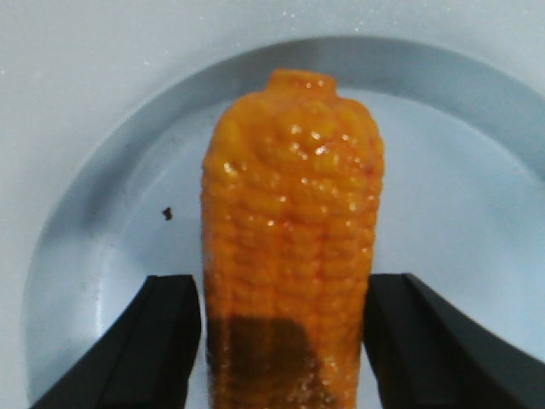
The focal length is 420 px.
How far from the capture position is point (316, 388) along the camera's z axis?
4.04 inches

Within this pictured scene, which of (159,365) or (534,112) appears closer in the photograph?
(159,365)

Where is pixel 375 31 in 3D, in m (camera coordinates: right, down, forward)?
(0.031, -0.049, 0.126)

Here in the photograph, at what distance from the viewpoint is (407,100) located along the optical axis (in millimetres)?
128

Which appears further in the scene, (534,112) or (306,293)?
(534,112)

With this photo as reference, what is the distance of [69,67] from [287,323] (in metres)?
0.101

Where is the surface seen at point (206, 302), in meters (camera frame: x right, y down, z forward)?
(-0.016, 0.027, 0.104)

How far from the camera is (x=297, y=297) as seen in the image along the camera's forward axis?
0.096 metres

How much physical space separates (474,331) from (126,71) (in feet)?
0.383

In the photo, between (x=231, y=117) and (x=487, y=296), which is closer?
(x=231, y=117)

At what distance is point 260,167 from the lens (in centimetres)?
9.0

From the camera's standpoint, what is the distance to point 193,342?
0.109 meters

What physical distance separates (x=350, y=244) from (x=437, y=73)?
0.212ft

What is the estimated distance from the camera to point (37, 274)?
12.4 centimetres

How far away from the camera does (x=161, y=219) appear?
0.445ft

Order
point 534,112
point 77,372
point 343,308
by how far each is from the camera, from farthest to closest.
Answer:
point 534,112 > point 343,308 > point 77,372

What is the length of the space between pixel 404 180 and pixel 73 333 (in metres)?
0.116

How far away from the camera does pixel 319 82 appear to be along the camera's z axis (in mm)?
96

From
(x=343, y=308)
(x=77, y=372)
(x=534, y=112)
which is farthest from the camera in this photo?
(x=534, y=112)

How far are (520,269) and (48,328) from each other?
0.487ft

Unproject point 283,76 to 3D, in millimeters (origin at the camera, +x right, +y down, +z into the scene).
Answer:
(3, -27, 97)

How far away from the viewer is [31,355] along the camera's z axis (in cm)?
12.6

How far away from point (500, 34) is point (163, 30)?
0.331 ft
